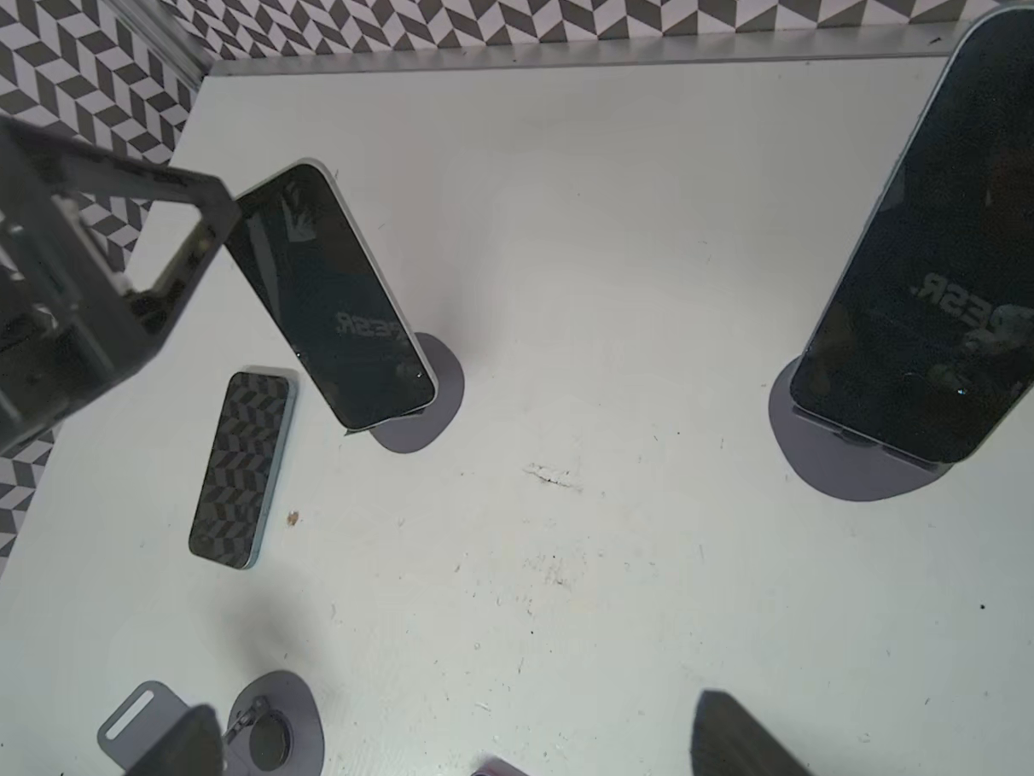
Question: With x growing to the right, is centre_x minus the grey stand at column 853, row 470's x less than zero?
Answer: yes

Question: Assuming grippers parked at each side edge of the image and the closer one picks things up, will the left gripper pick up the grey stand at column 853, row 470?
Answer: no

